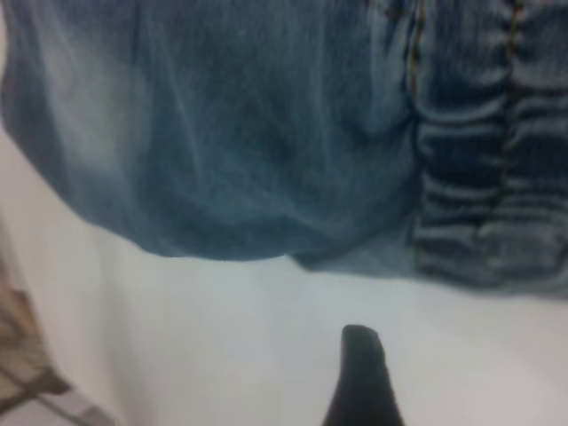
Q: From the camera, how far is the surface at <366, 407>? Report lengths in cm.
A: In camera coordinates, the surface at <366, 407> has a depth of 8.9cm.
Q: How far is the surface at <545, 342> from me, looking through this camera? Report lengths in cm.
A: The surface at <545, 342> is at a depth of 16.4cm.
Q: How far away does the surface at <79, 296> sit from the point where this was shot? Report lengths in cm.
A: The surface at <79, 296> appears at a camera distance of 60.1cm.
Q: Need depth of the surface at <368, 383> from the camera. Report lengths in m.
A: Relative to the camera, the surface at <368, 383> sits at a depth of 0.096m.
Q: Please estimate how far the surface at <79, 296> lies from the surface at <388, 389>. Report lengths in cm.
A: The distance from the surface at <79, 296> to the surface at <388, 389> is 56.2cm.
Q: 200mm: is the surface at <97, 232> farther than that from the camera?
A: yes
